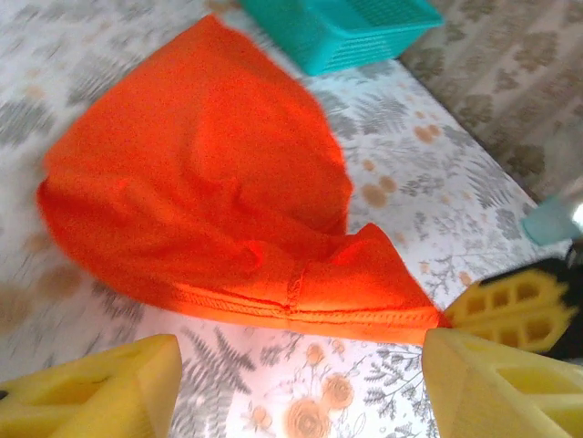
The depth of the spot at pixel column 171, row 287 is 21.6 centimetres.
When the spot at pixel column 169, row 195 and the spot at pixel column 252, row 57 are compared by camera distance, the farther is the spot at pixel column 252, row 57.
In camera coordinates, the spot at pixel column 240, row 188 has a depth of 34.3 centimetres.
Between the spot at pixel column 256, row 73 and the spot at pixel column 210, row 328, the one lying at greater depth is the spot at pixel column 256, row 73.
The spot at pixel column 256, row 73 lies at a distance from the spot at pixel column 169, row 195 of about 21.4 centimetres.
A string stretched from the spot at pixel column 210, row 328 to the spot at pixel column 240, row 188 would measure 13.1 centimetres.
The range from the camera to the spot at pixel column 202, row 159 is 34.6 centimetres.
Going straight from the spot at pixel column 202, row 159 to the spot at pixel column 252, row 57 covers 20.5 centimetres.
